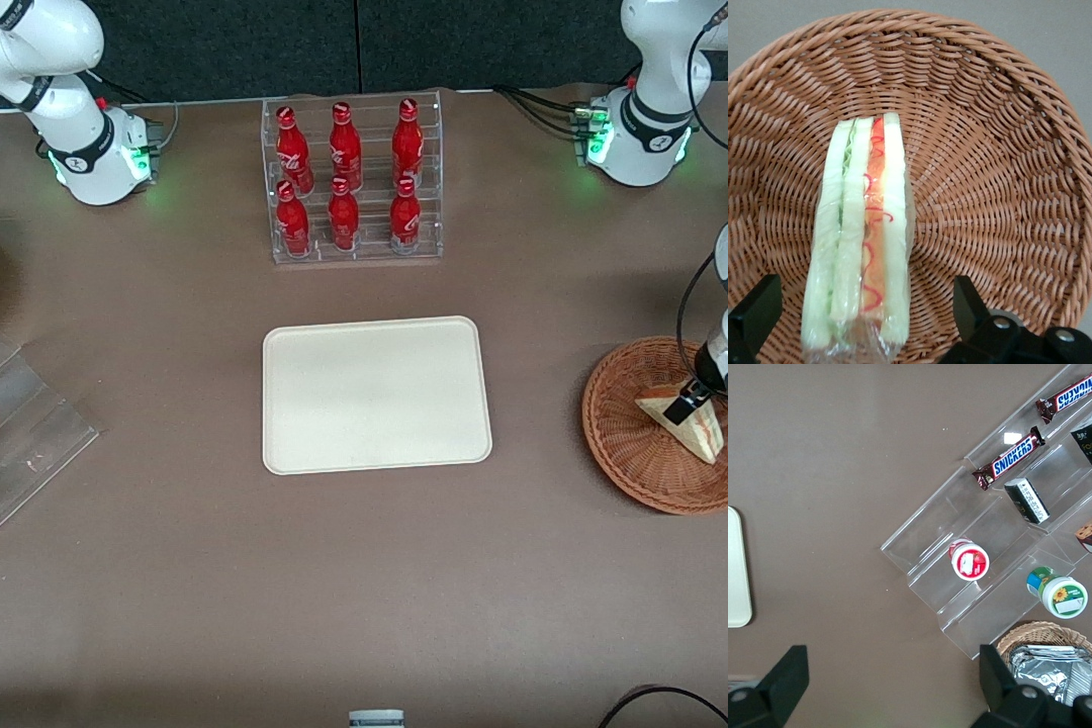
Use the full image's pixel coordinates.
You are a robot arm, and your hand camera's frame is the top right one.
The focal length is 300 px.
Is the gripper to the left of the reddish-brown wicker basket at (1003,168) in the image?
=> Yes
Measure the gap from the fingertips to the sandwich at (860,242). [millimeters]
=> 29mm
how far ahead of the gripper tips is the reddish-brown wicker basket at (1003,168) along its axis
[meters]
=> 0.083m
